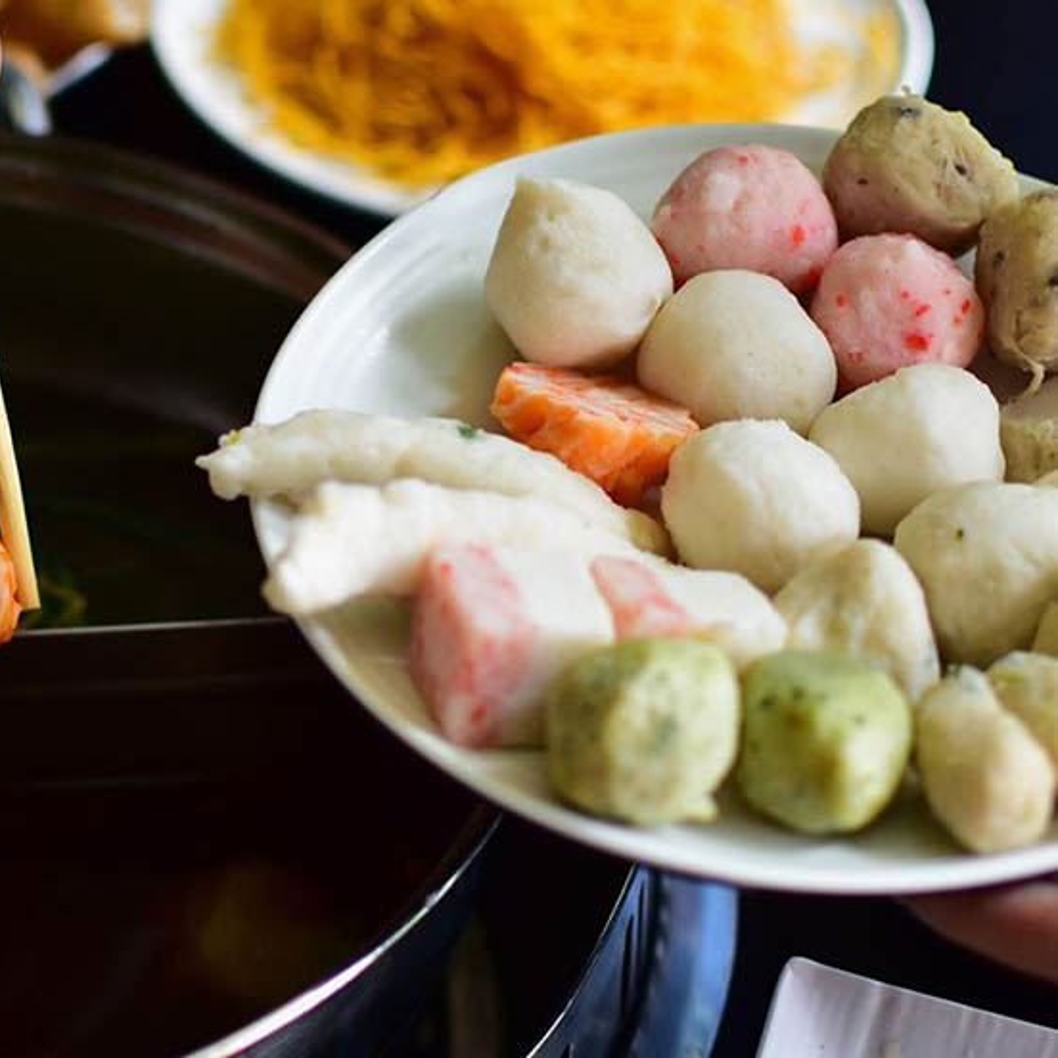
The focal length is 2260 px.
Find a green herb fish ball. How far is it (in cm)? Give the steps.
Location: (644, 731)
Endpoints: (551, 781), (735, 681)
Size in pixels = sqrt((735 - 551)^2 + (781 - 681)^2) = 209 px
Real size: about 2.8 cm
Depth = focal length * real size / size in pixels = 2260 * 2.8 / 209 = 30.3 cm
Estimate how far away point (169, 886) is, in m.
0.417
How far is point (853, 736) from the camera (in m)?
0.300
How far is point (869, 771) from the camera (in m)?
0.301
